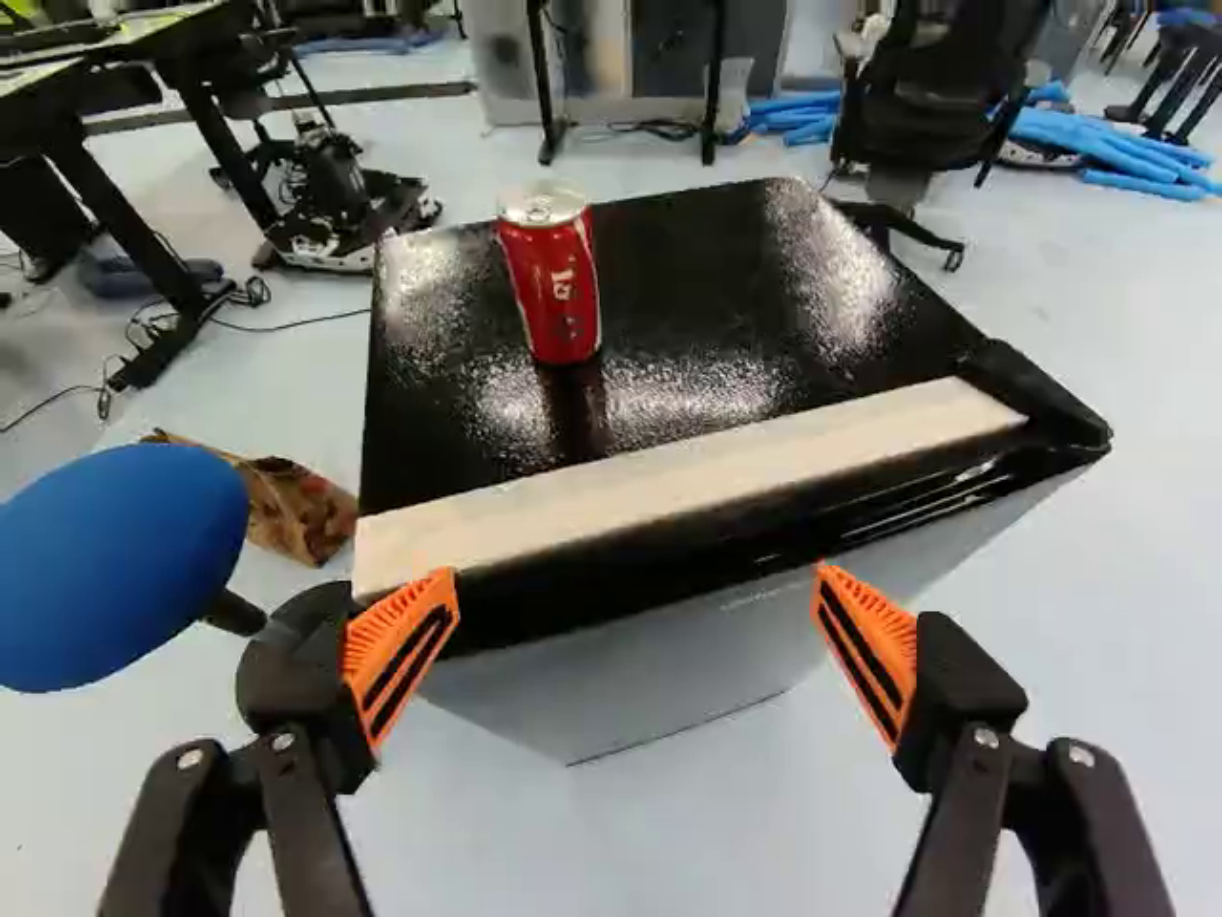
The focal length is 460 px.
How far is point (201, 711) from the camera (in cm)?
90.7
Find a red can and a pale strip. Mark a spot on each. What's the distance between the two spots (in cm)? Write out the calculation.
Red can: pixel (552, 279), depth: about 28.6 cm
Pale strip: pixel (688, 478), depth: about 27.8 cm
Offset in the image plane: about 15.0 cm
Depth offset = 28.6 - 27.8 = 0.8 cm
Distance = sqrt(offset in the image plane^2 + depth offset^2) = sqrt(15.0^2 + 0.8^2) = 15.0 cm
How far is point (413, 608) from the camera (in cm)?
15.0
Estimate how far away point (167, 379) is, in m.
1.507
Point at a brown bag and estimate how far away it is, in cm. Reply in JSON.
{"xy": [287, 501], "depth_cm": 95.5}
